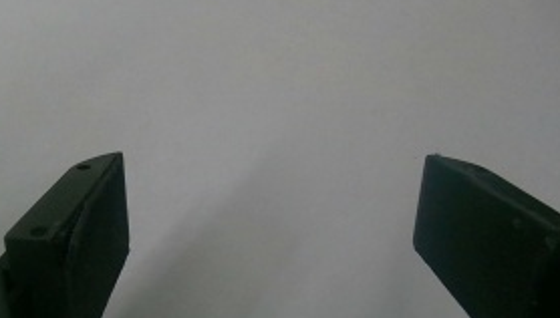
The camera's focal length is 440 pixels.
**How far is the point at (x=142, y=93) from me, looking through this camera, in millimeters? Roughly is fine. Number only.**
156

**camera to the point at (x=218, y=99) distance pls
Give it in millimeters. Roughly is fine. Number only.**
164

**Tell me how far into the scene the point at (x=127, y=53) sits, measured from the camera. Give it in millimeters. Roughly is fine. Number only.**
163

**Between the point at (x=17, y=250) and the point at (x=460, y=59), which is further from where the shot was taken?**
point at (x=460, y=59)

